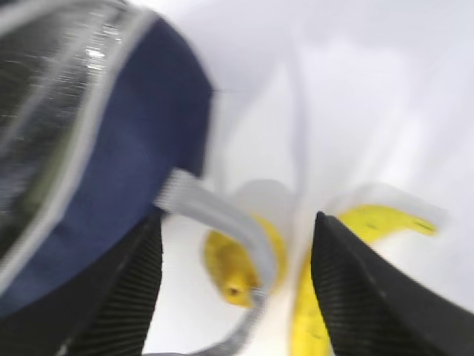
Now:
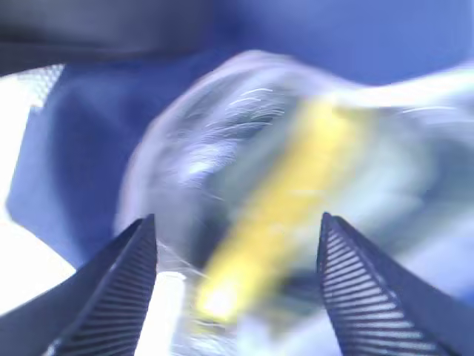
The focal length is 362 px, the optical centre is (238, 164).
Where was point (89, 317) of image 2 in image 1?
on the gripper
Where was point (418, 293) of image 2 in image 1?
on the gripper
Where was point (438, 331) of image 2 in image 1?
on the gripper
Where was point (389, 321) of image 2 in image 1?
on the gripper
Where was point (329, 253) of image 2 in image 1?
on the gripper
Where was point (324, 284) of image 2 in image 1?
on the gripper
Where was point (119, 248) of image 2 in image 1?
on the gripper
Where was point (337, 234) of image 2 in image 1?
on the gripper
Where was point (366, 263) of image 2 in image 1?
on the gripper
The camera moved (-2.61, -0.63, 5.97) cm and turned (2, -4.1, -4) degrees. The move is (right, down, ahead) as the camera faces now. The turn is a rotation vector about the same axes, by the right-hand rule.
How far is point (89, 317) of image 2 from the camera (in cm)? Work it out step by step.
Match in image 1: it moves with the camera, so can't triangulate
Depth ≈ 7.0 cm
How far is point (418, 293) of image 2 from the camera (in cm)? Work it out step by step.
Match in image 1: it moves with the camera, so can't triangulate
Depth ≈ 7.6 cm
